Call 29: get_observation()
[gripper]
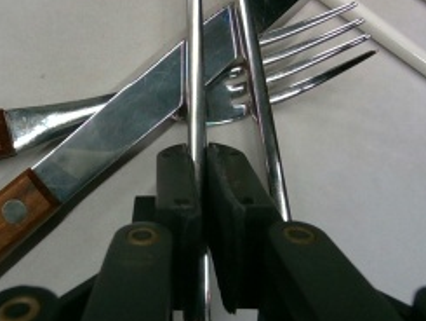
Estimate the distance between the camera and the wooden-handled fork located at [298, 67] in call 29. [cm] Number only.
13

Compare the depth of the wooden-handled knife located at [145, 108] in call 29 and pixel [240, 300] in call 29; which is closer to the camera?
pixel [240, 300] in call 29

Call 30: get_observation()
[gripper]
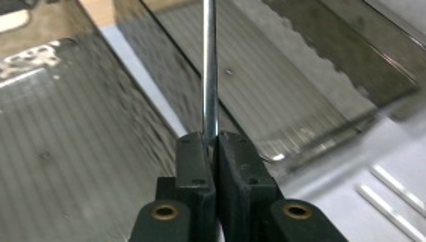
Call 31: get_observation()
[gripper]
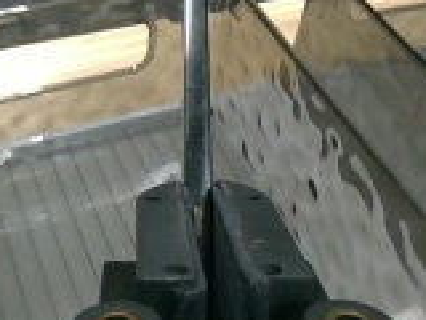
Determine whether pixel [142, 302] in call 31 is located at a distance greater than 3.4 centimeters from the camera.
yes

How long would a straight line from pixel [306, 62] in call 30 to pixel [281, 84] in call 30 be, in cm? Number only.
3

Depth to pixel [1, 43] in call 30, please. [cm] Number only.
30

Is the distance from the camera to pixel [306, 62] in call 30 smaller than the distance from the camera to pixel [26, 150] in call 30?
no

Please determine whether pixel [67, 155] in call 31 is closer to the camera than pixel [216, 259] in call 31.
no

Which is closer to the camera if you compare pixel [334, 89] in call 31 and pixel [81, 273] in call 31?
pixel [81, 273] in call 31

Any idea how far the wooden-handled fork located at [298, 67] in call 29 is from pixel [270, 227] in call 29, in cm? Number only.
7

